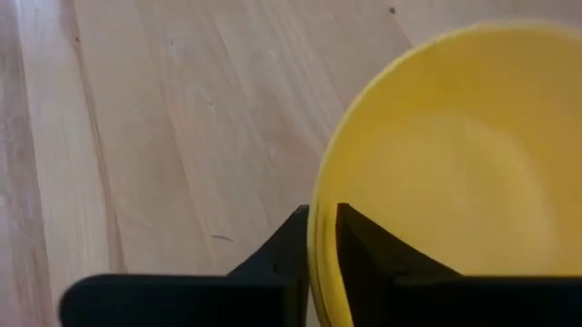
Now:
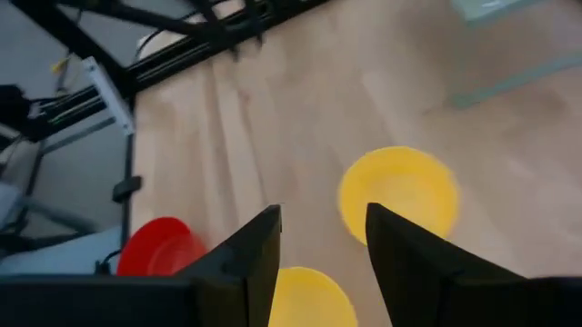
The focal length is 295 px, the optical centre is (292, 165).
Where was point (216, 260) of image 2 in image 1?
on the gripper
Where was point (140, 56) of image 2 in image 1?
out of view
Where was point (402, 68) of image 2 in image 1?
out of view
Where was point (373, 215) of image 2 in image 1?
on the gripper
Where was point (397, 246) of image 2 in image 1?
on the gripper
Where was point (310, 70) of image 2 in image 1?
out of view
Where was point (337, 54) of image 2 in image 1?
out of view
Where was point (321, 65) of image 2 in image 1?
out of view
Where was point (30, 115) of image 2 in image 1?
out of view
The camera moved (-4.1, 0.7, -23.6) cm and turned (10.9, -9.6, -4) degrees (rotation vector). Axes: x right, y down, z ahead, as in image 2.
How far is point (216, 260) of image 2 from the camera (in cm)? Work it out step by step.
Same point in image 1: it moves with the camera, so can't triangulate
Depth ≈ 6.4 cm
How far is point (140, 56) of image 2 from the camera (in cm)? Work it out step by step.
Same point in image 1: out of view, so can't triangulate
Depth ≈ 64.5 cm
